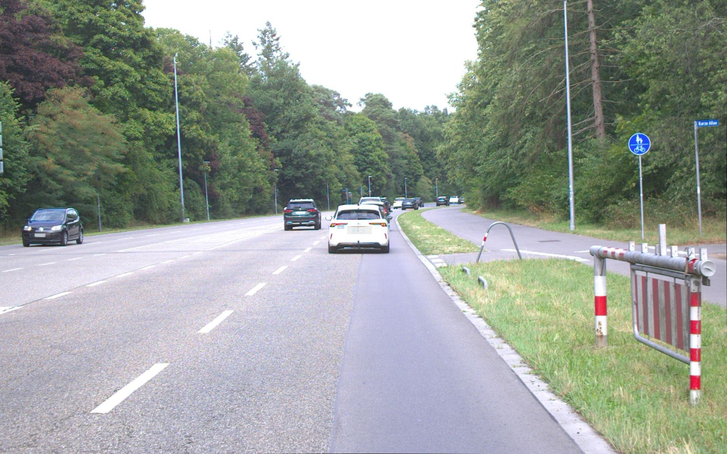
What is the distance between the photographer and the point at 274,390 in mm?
10709

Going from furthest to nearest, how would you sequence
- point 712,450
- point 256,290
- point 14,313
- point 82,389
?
1. point 256,290
2. point 14,313
3. point 82,389
4. point 712,450

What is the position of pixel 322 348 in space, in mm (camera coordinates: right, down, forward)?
(-415, 1350, 13944)

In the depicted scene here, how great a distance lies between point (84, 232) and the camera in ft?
165

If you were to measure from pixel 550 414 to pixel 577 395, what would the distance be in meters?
0.41

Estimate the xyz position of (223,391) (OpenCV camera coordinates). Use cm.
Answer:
(-113, 139, 1070)

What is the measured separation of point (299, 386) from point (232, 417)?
1620 millimetres

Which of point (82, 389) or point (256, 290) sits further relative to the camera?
point (256, 290)

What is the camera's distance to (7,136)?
180ft

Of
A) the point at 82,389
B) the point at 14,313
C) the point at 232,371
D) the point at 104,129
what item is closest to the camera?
the point at 82,389

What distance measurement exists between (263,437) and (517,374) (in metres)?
3.67

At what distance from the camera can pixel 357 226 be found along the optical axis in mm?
36258

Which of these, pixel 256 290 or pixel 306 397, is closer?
pixel 306 397

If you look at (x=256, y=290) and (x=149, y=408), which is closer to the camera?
(x=149, y=408)

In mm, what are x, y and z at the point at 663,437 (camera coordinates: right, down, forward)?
(1892, 1335, 8118)

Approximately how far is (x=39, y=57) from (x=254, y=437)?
65.9 m

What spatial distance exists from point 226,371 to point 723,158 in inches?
1091

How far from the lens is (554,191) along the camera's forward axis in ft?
213

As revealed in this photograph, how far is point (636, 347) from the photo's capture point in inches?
520

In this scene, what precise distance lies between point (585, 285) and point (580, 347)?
328 inches

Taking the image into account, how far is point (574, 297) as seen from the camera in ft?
64.5

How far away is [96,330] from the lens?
53.0ft

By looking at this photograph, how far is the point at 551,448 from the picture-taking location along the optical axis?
8.20 meters
